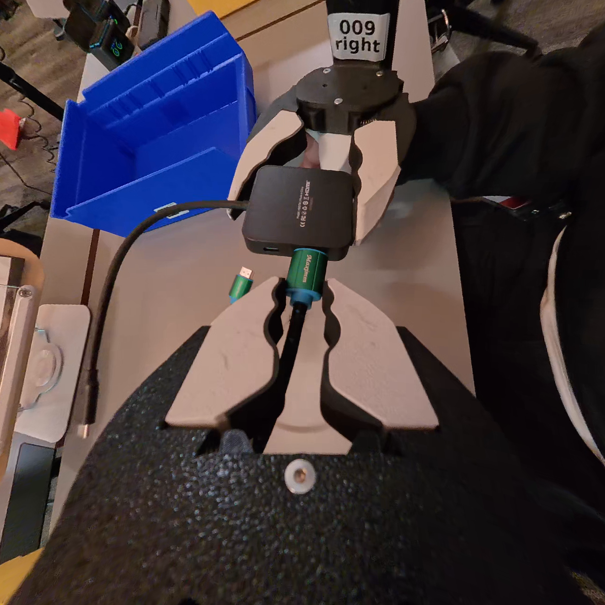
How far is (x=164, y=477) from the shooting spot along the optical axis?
0.159 feet

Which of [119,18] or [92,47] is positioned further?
[119,18]

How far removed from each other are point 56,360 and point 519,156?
0.702 m

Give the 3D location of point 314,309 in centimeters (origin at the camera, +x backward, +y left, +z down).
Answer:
(-30.9, -1.5, 0.9)

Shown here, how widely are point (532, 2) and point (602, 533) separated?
1.726 metres

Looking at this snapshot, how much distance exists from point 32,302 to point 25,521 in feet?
1.178

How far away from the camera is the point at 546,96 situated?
213 millimetres

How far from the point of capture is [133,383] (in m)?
0.382

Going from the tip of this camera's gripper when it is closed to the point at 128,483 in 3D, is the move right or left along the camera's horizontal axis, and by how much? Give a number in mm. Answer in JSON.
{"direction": "left", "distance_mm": 35}

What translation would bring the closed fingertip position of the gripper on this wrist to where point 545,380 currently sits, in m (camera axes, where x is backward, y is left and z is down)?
(-0.120, -0.253, 0.092)

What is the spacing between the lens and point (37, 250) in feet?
5.425

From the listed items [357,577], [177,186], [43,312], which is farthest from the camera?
[43,312]

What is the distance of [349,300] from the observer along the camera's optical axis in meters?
0.107

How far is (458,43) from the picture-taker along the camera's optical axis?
3.503 feet

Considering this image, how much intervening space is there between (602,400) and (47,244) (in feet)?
2.880

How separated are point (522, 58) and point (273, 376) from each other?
34.0cm

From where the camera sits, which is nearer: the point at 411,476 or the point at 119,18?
the point at 411,476

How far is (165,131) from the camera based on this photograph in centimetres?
45.9

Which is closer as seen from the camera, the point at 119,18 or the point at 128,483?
the point at 128,483

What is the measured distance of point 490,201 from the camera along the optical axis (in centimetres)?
34.9

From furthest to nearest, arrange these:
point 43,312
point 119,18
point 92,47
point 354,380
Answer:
point 119,18 > point 92,47 > point 43,312 > point 354,380

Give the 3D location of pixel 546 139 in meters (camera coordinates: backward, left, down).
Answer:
(-0.225, -0.216, -0.144)

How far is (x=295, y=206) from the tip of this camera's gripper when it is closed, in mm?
45

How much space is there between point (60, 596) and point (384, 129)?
21.7 cm

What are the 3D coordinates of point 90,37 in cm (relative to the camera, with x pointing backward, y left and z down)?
(-53.7, 44.8, -56.0)

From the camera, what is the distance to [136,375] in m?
0.383

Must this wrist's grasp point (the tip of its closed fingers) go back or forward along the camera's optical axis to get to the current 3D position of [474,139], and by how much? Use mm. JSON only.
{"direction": "forward", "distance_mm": 87}
